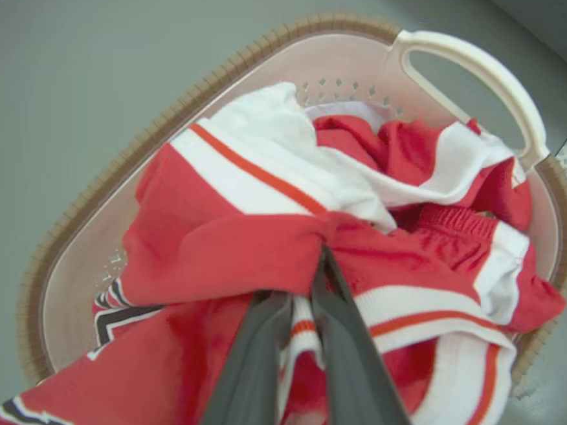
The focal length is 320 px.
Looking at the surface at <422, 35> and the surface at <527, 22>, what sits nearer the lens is the surface at <422, 35>.
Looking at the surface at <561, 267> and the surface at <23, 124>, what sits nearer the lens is the surface at <561, 267>.
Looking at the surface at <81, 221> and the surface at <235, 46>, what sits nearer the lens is the surface at <81, 221>.
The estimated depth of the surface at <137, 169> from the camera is 7.7 inches.
